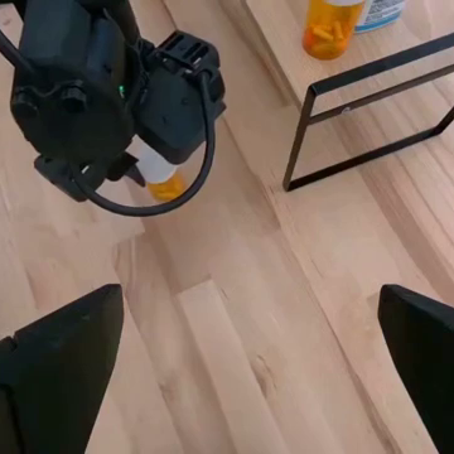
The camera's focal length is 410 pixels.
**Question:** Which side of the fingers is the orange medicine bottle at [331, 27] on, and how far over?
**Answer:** Right 7.6 cm.

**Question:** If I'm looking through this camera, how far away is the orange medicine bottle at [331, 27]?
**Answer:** Approx. 31.5 cm.

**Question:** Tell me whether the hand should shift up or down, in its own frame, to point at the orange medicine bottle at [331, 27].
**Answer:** Up.

